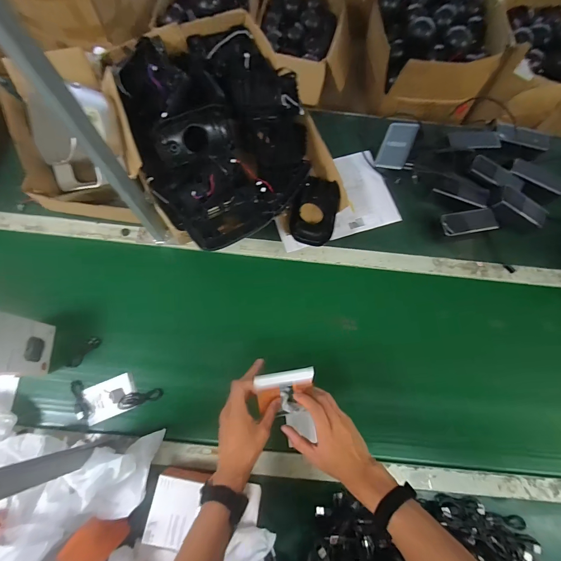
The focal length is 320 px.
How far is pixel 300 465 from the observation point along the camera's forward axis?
60.6 centimetres

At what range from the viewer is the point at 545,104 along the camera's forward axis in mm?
1479

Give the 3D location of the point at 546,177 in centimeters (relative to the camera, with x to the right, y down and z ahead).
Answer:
(64.3, -25.0, 77.9)

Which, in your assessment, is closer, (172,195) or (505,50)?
(172,195)

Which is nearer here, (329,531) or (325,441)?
(325,441)

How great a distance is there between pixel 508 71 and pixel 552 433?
1512 millimetres

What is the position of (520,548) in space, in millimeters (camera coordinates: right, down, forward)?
(421, 471, 565)

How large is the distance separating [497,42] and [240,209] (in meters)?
1.508

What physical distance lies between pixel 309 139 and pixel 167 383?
25.16 inches

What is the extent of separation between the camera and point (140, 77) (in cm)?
69.3

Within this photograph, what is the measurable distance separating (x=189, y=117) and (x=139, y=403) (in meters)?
0.575

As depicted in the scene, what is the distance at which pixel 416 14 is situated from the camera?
1.360 metres

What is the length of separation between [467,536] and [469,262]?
0.533m

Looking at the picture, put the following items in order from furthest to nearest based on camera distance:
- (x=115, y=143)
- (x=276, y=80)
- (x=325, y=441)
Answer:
(x=276, y=80)
(x=115, y=143)
(x=325, y=441)

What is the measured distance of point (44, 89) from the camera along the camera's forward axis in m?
0.365

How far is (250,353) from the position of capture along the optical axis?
2.664 feet

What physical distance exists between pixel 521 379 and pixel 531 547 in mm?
312

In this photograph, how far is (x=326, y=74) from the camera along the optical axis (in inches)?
57.19

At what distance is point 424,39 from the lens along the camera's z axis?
4.412 ft

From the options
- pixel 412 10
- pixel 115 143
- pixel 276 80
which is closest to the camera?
pixel 115 143

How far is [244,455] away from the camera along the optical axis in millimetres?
480

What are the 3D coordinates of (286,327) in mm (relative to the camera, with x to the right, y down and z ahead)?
(15, 119, 823)

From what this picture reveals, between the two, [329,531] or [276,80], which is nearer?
[329,531]
